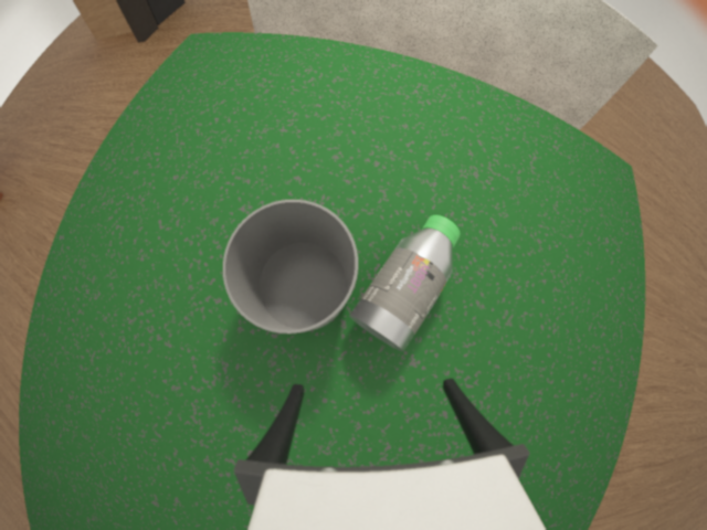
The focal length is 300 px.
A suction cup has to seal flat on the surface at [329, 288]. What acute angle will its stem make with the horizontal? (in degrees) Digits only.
90
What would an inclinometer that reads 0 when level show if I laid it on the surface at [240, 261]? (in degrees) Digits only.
87
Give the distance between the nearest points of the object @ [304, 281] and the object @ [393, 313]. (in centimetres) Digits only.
0.7
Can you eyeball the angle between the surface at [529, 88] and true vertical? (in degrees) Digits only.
0
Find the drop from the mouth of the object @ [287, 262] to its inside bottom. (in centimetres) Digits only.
7.2
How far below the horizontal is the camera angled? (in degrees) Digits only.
75
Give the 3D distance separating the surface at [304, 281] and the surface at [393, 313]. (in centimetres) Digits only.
8.6
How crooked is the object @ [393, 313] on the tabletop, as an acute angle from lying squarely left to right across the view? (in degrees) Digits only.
55
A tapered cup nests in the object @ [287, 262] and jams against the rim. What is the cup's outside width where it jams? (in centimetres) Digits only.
8.1
